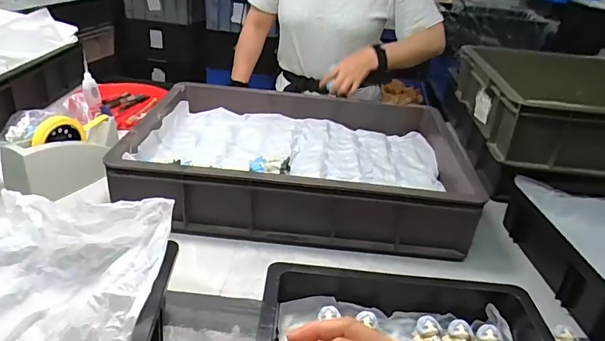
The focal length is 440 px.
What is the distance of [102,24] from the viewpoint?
143.0 cm

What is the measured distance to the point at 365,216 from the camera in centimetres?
65.4

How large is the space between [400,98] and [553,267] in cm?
131.2

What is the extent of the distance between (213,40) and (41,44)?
3.197 feet

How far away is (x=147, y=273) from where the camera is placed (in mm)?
451

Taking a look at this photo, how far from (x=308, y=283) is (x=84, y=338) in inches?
9.27

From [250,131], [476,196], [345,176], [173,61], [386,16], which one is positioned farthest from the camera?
[173,61]

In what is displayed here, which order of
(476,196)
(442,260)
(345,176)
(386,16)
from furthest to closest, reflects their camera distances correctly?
(386,16)
(345,176)
(442,260)
(476,196)

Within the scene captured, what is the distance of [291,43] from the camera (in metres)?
1.05

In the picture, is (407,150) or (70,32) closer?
(407,150)

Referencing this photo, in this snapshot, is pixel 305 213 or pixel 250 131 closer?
pixel 305 213

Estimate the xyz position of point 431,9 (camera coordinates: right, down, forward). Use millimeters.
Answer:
(274, -344, 947)

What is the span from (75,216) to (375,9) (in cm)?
77.2

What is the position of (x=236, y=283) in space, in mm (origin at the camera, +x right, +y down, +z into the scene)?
(-89, 153, 599)

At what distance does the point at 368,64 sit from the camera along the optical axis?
0.91 metres

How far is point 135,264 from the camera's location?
463mm

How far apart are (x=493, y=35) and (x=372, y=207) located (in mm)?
1131

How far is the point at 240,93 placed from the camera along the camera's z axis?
0.91 metres

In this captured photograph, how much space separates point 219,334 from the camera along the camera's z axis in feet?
1.71

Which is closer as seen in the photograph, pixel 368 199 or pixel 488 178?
pixel 368 199

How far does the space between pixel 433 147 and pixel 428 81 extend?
1.00 m

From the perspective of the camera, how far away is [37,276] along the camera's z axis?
0.46m

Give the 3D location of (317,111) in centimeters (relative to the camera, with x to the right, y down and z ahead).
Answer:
(3.1, -11.9, 90.0)
